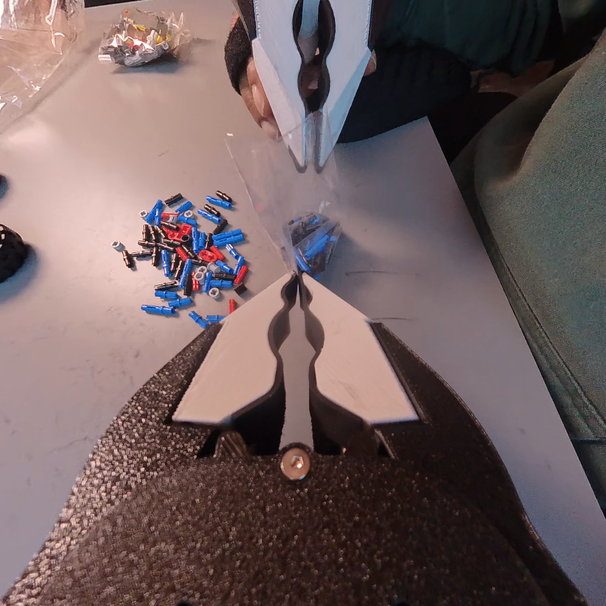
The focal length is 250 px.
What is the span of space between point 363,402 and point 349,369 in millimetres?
12

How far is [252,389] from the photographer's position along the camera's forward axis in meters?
0.072

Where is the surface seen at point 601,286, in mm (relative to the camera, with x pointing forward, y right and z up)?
(134, 157, 9)

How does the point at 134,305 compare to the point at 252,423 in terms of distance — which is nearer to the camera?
the point at 252,423

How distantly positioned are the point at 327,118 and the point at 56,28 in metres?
0.448

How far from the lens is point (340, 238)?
0.203 metres

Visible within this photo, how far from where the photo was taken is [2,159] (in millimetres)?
270

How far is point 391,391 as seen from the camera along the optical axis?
0.236 feet

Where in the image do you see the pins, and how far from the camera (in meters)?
(311, 242), 0.157 meters

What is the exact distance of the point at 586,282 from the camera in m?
0.138

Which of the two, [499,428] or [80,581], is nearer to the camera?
[80,581]

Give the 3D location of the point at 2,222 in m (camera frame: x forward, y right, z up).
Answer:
(0.234, -0.277, 0.074)

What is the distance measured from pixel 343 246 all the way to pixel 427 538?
0.588 ft

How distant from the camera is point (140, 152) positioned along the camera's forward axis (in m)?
0.261

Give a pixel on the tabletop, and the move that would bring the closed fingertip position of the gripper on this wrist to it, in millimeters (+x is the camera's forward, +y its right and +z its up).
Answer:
(82, 344), offset (29, -158, -44)

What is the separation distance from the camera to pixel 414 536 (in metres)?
0.043

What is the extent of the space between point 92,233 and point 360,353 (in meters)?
0.258

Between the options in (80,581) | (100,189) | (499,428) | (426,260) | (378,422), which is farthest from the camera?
(100,189)

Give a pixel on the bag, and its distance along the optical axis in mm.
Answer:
(295,196), 138 mm

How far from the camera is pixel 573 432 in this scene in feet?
0.487
